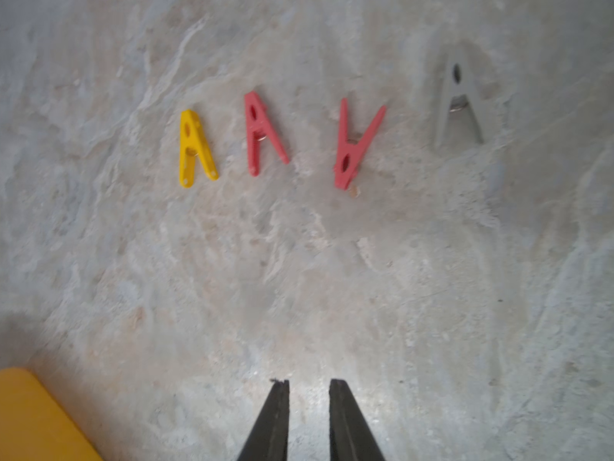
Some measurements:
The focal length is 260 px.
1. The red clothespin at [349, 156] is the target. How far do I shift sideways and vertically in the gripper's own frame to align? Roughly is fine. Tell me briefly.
The gripper should go 3 cm right and 6 cm up.
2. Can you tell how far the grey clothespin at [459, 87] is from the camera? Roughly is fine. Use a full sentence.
From the look of it, the grey clothespin at [459, 87] is 16 cm from the camera.
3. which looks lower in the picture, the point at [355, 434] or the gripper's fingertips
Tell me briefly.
In the picture, the point at [355, 434] appears lower than the gripper's fingertips.
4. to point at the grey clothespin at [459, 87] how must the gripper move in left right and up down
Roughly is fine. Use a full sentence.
You point straight at the grey clothespin at [459, 87] after moving 9 cm right and 10 cm up.
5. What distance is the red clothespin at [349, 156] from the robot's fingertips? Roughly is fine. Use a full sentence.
The separation between the fingertips and the red clothespin at [349, 156] measures 14 cm.
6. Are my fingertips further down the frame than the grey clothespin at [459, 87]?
Yes.
